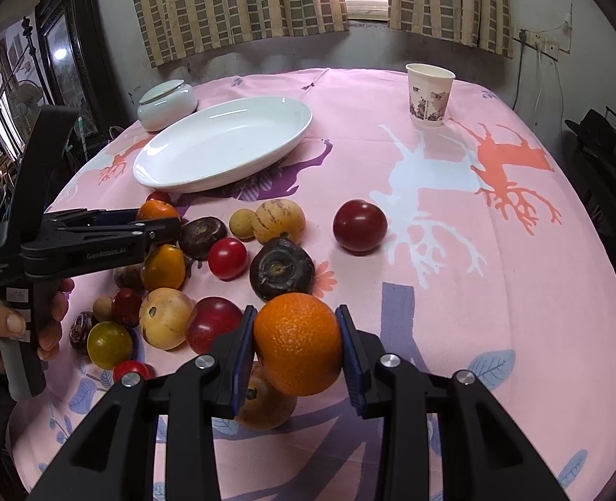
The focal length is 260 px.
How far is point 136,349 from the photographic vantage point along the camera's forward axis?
162 mm

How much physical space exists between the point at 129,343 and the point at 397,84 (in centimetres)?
57.3

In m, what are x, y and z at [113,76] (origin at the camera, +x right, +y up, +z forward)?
(-1.126, 1.016, 0.908)

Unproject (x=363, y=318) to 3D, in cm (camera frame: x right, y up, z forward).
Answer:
(3.7, -4.6, 16.5)

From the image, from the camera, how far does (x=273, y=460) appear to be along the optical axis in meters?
0.112

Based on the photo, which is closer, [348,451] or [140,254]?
[348,451]

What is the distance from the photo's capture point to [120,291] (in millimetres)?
171

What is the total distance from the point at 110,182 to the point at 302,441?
455 millimetres

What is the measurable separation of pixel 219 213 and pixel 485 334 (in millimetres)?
253

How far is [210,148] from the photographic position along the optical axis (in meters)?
0.327

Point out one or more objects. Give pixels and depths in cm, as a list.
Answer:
- lone red tomato [359, 225]: 17.9 cm
- pink patterned tablecloth [490, 267]: 16.6 cm

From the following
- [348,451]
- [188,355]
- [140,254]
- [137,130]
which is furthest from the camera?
[137,130]

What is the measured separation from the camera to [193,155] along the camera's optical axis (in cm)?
32.2

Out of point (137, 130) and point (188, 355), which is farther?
point (137, 130)

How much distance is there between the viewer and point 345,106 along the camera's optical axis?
36.5 centimetres

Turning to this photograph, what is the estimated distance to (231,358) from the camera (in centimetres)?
7.8

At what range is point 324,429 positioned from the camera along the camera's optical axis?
0.123m

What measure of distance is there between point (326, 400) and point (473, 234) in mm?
174
